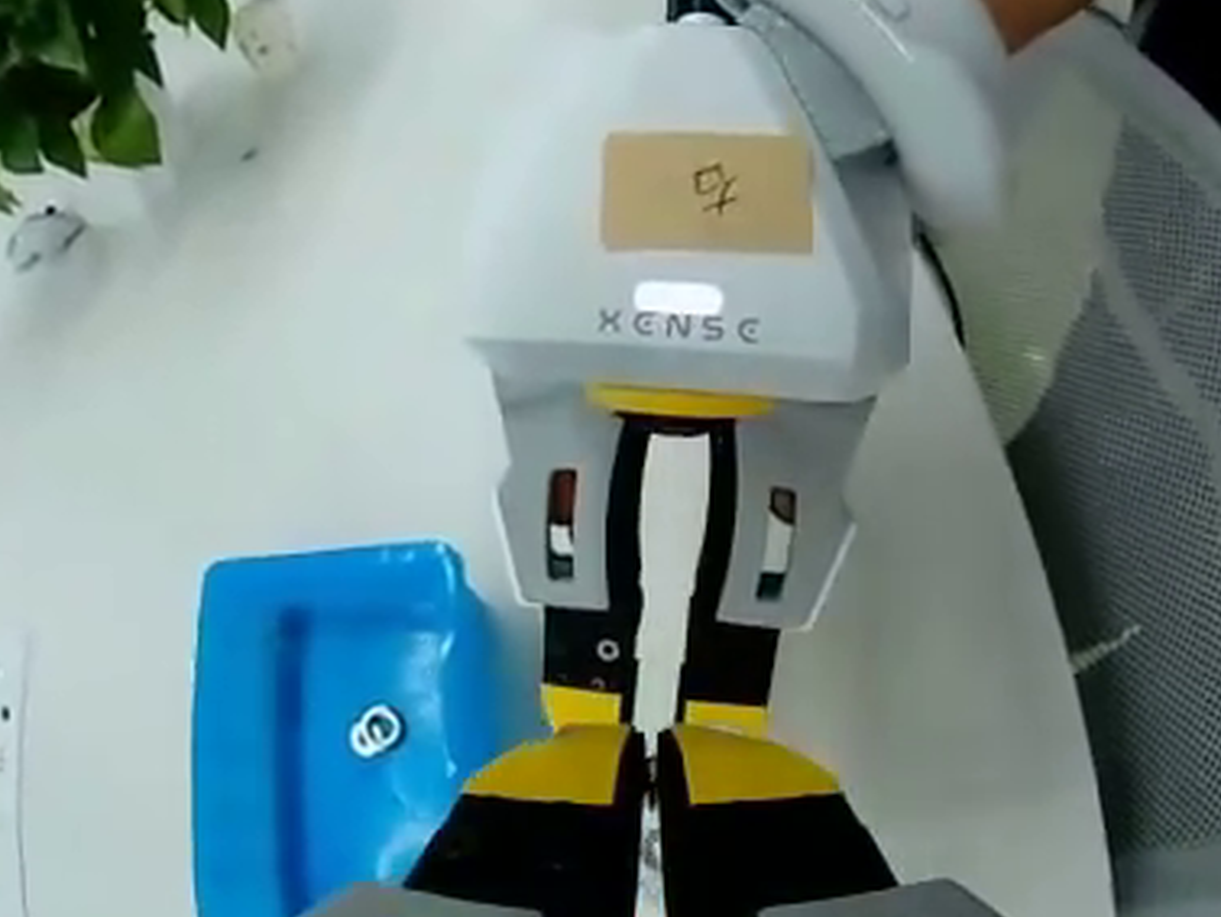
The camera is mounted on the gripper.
Input: I want the one farther from the camera, the blue container or the tan label. Format: JSON
Output: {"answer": "blue container"}
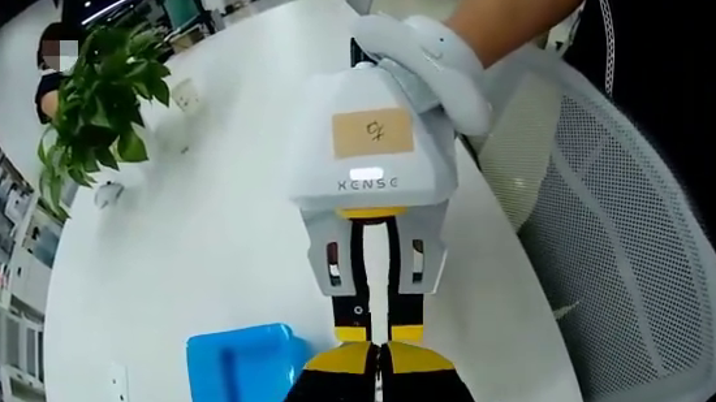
Input: I want the one farther from the camera, the tan label or the blue container. Format: JSON
Output: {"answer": "blue container"}
